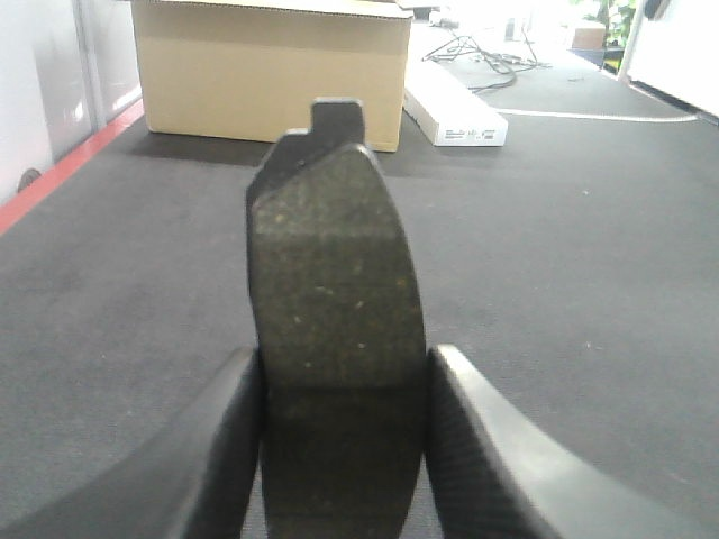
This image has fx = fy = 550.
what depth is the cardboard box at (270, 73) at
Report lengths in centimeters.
It's roughly 93.9 cm from the lens.
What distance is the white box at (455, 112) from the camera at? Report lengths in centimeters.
That's 109.2 cm.
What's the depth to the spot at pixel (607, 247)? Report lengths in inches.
The spot at pixel (607, 247) sits about 28.7 in away.
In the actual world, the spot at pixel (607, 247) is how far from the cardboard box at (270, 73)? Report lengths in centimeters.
Looks like 59.2 cm.
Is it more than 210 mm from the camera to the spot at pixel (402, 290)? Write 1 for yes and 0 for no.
0
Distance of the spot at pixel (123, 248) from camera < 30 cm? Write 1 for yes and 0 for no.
0
